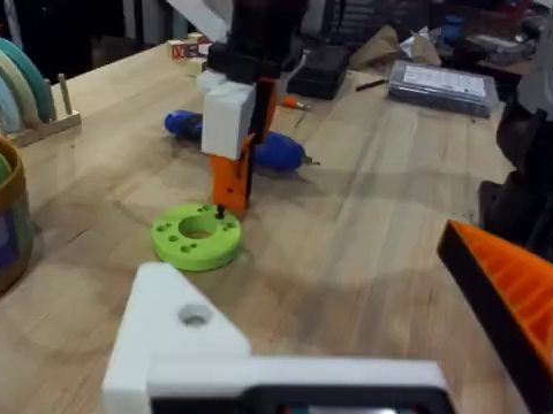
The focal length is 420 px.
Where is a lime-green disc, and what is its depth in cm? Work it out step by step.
Location: (197, 239)
Edges: (152, 237), (241, 237)
Size in pixels = 241 − 152 = 89 px
Physical size ≈ 8.5 cm
Distance = focal length × physical size / size in pixels = 420 × 8.5 / 89 = 40.1 cm
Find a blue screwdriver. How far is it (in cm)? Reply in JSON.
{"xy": [281, 155], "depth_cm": 52.7}
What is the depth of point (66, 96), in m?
0.59
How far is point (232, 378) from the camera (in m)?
0.10
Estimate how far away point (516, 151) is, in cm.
39.5
